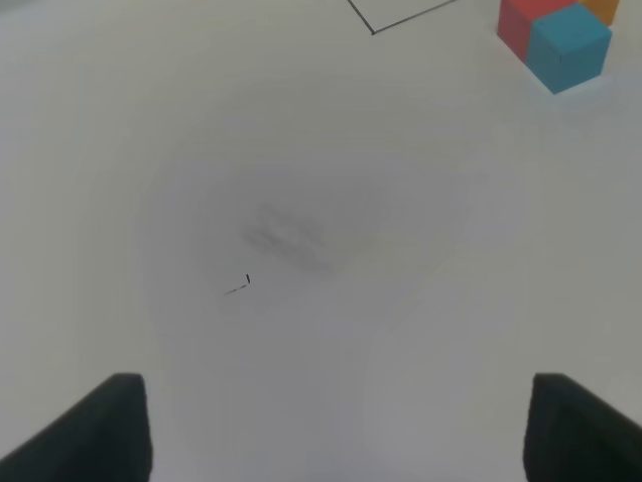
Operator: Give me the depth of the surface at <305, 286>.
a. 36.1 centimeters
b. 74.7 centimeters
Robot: a.
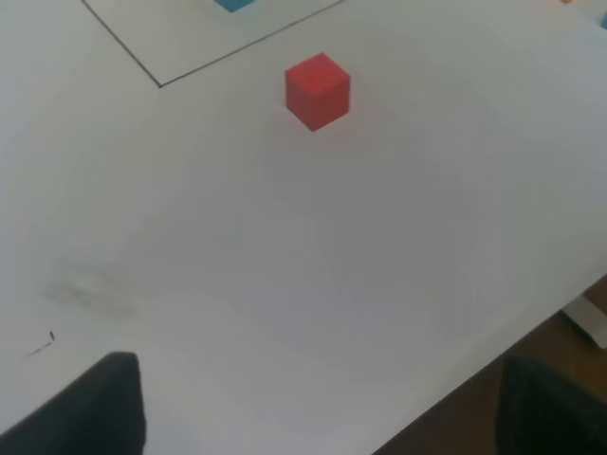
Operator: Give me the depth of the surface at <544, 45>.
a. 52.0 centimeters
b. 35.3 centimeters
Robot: a.
